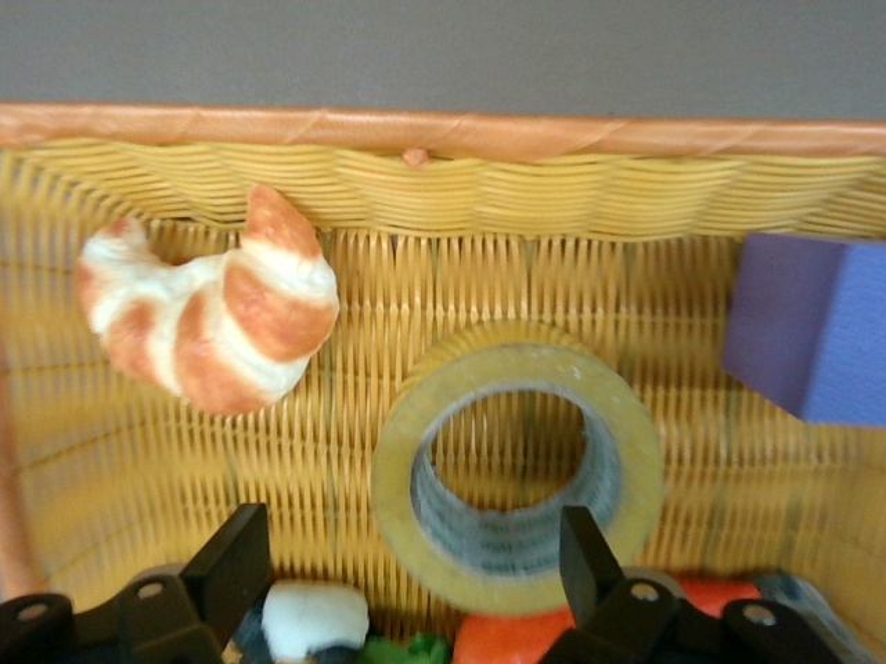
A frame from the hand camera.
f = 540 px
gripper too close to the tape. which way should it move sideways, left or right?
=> left
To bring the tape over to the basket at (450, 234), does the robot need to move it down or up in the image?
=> up
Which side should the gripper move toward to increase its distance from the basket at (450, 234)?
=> left
